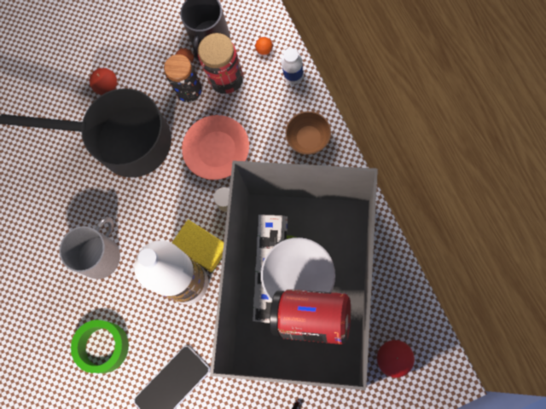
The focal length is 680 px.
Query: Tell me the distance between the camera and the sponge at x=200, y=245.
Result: Approx. 1.39m
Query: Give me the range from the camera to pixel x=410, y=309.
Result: Approx. 1.36m
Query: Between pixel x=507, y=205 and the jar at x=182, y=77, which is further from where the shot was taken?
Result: Pixel x=507, y=205
